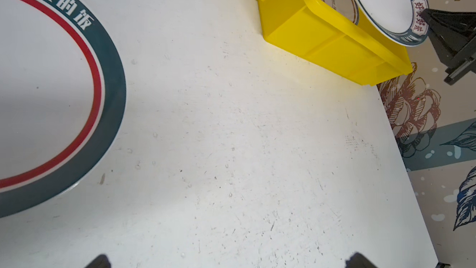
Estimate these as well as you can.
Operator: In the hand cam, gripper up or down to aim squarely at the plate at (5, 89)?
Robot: up
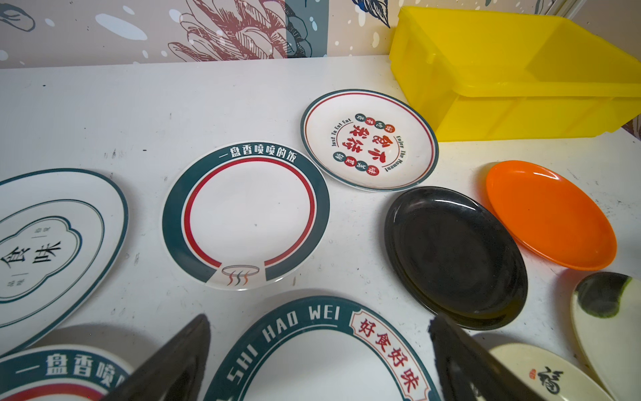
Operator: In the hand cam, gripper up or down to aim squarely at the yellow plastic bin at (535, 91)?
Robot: up
